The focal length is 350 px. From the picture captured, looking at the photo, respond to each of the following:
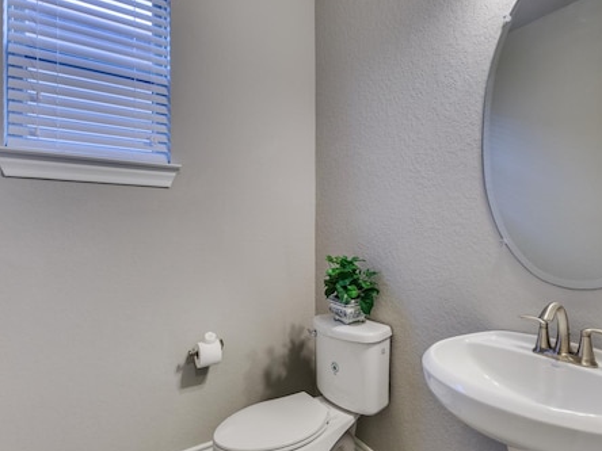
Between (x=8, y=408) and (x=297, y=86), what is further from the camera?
(x=297, y=86)

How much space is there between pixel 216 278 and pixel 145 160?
0.60m

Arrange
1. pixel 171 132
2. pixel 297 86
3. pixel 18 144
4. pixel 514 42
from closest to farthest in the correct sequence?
pixel 514 42
pixel 18 144
pixel 171 132
pixel 297 86

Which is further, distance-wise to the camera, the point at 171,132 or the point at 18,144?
the point at 171,132

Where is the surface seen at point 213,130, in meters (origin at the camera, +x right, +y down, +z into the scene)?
(-0.40, -0.44, 1.67)

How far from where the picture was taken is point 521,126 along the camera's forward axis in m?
1.05

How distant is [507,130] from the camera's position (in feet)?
3.52

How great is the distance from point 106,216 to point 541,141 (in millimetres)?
1598

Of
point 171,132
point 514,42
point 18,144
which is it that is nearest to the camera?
point 514,42

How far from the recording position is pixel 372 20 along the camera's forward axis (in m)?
1.59

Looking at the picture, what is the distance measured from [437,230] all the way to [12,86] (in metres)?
1.62

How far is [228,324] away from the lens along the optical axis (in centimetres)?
171

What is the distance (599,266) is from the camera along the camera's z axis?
864 mm

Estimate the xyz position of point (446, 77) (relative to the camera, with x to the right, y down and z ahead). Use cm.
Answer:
(54, -54, 125)

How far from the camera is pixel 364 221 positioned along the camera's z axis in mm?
1624

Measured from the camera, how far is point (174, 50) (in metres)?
1.59

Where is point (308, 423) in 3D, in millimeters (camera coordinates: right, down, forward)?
(33, 749, 1308)

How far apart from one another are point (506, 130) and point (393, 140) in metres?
0.47

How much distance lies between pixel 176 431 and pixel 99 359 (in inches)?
19.0

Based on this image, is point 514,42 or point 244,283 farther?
point 244,283

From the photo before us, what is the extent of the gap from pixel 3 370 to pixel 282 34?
1.89 metres

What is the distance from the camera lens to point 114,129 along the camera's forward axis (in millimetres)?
1474

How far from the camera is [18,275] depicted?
134cm
